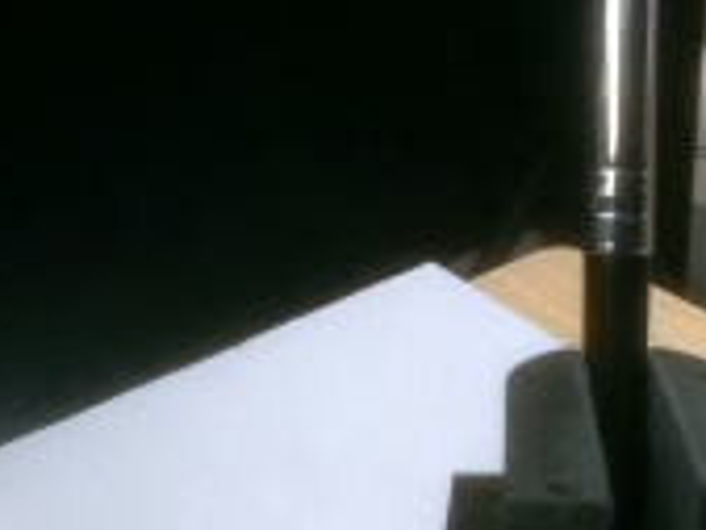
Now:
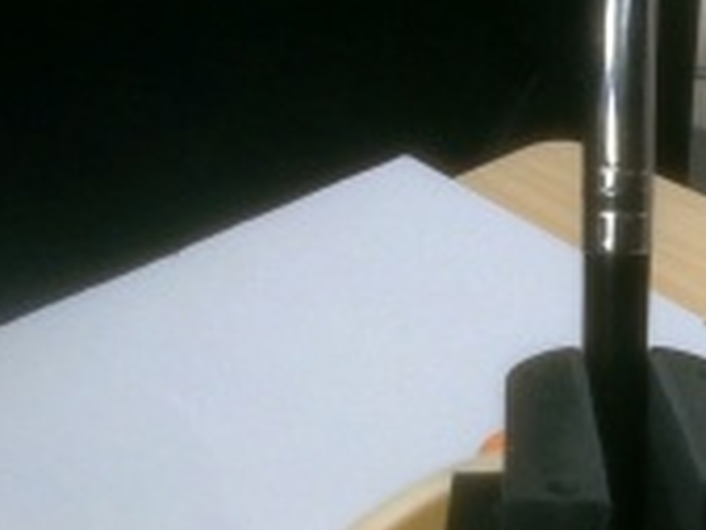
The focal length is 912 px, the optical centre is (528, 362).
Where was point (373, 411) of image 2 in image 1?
[405, 485]
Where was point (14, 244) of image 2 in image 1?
[81, 322]
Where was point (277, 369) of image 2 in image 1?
[327, 448]
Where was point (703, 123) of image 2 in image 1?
out of view
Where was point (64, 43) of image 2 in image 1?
[134, 150]
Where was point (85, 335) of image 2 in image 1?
[168, 416]
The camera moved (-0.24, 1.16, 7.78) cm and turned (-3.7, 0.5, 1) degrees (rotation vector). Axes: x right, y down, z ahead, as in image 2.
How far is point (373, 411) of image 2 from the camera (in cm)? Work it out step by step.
In image 1: (405, 485)
Lens distortion: small
Corrected for the turn = (405, 485) rotated by (3.7, -0.5, -1) degrees = (399, 428)
Disparity in x = 399 - 373 = 26 px
Pixels from centre = 399 - 528 = -129 px
Depth = (focal length * move right - pixels from centre * move ahead) / disparity = (912 * (-0.24) - (-129) * 7.78) / 26 = (-218.88 - (-1003.62)) / 26 = 784.74 / 26 = 30.2 cm
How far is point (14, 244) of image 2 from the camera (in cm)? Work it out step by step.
In image 1: (81, 322)
Lens distortion: small
Corrected for the turn = (81, 322) rotated by (3.7, -0.5, -1) degrees = (68, 270)
Disparity in x = 68 - 14 = 54 px
Pixels from centre = 68 - 528 = -460 px
Depth = (focal length * move right - pixels from centre * move ahead) / disparity = (912 * (-0.24) - (-460) * 7.78) / 54 = (-218.88 - (-3578.8)) / 54 = 3359.92 / 54 = 62.2 cm
